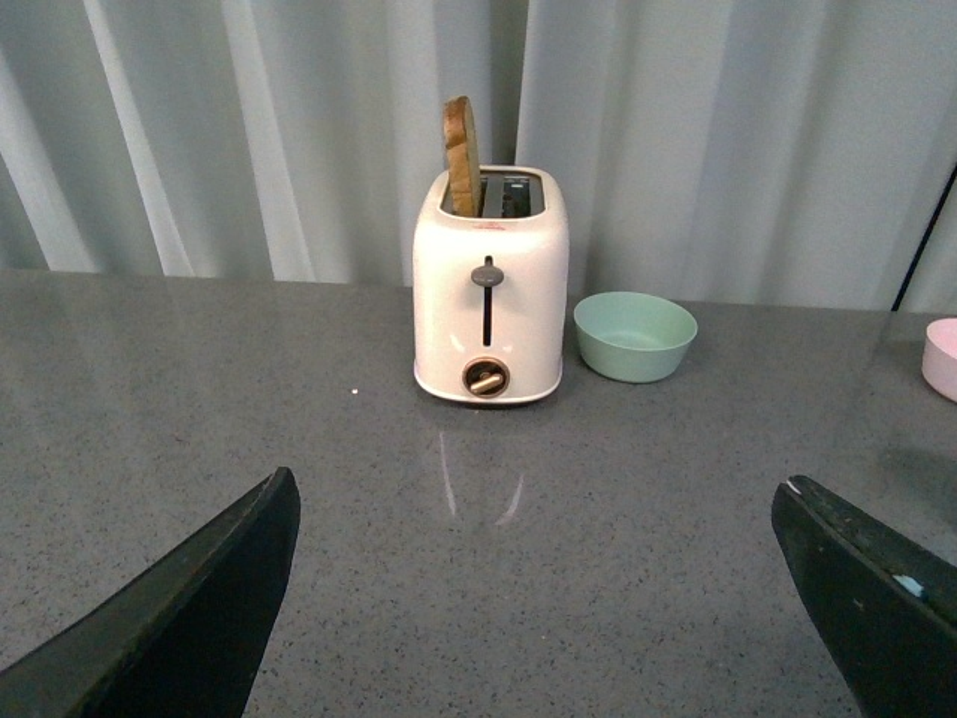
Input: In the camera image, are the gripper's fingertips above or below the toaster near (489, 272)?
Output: below
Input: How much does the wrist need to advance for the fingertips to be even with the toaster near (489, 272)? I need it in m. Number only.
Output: 0.333
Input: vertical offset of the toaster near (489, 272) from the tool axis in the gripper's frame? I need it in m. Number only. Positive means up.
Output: -0.089
